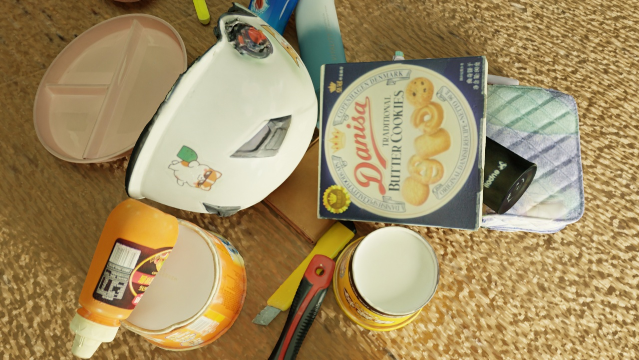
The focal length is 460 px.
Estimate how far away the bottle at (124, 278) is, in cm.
43.3
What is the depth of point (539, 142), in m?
0.57
